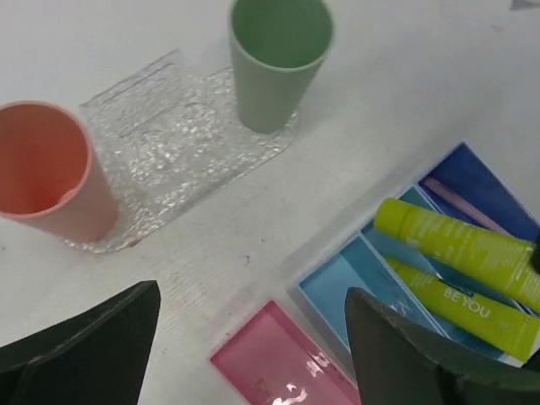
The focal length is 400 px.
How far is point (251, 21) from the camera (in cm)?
34.9
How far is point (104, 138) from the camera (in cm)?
41.5
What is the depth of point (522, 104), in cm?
49.2
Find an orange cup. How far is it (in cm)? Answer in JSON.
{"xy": [27, 162], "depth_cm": 32.8}
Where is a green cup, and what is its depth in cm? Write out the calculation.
Position in the image: (280, 38)
Endpoints: (233, 66), (319, 66)
Size in the image = 319 − 233 = 86 px
Actual size ≈ 7.3 cm
Distance = focal length × actual size / size in the image = 400 × 7.3 / 86 = 34.0 cm
